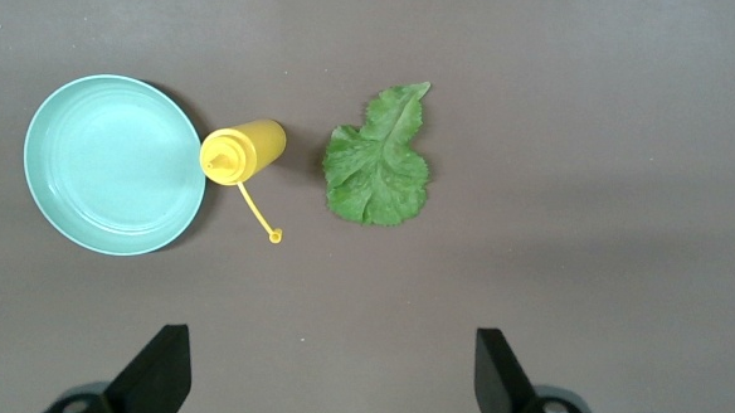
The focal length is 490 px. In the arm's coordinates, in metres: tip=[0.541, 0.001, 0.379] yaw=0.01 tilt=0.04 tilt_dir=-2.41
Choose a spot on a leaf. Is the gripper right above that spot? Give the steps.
Leaf: pixel (378, 161)
Spot straight below the gripper: (366, 168)
Gap right in the image ≈ 0.013 m
Gap up in the image ≈ 0.007 m
Image right, in the arm's axes = (cos(yaw), sin(yaw)) = (cos(0.01), sin(0.01)) = (1.000, 0.010)
Image up, in the arm's axes = (-sin(yaw), cos(yaw)) = (-0.010, 1.000)
Move = gap right × image right + gap up × image up = 0.013 × (1.000, 0.010) + 0.007 × (-0.010, 1.000) = (0.013, 0.007) m
Goal = tip + move = (0.541, 0.001) + (0.013, 0.007) = (0.554, 0.008) m
Distance to move = √(0.013² + 0.007²) = 0.015 m
Lined up (within 0.02 m)? 0.015 < 0.02, so yes
